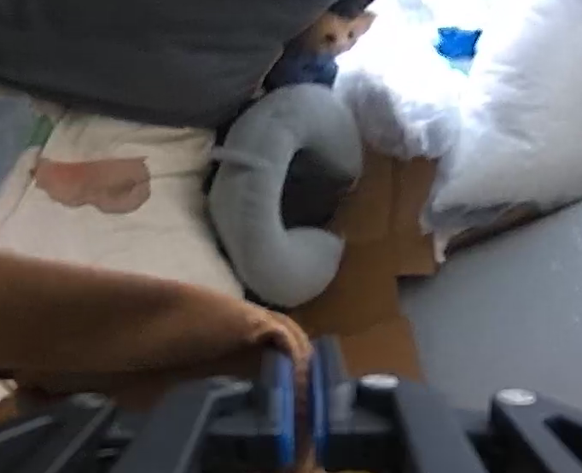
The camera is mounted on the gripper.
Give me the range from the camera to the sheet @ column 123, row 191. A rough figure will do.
The estimated depth of the sheet @ column 123, row 191 from the camera is 73 cm.
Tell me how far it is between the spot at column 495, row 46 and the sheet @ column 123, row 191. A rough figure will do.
As the crow flies, the spot at column 495, row 46 to the sheet @ column 123, row 191 is 57 cm.
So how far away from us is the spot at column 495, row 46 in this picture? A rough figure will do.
Seen from the camera, the spot at column 495, row 46 lies at a depth of 87 cm.
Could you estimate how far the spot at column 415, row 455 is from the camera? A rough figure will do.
The distance from the camera to the spot at column 415, row 455 comes out to 8 cm.
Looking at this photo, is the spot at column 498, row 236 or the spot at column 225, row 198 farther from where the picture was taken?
Checking the spot at column 498, row 236 against the spot at column 225, row 198, the farther from the camera turns out to be the spot at column 498, row 236.
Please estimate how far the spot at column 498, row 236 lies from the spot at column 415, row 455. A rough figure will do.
distance from the spot at column 498, row 236 to the spot at column 415, row 455 is roughly 87 cm
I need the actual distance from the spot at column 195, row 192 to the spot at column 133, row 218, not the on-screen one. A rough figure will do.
distance from the spot at column 195, row 192 to the spot at column 133, row 218 is roughly 10 cm
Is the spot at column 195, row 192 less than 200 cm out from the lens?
yes
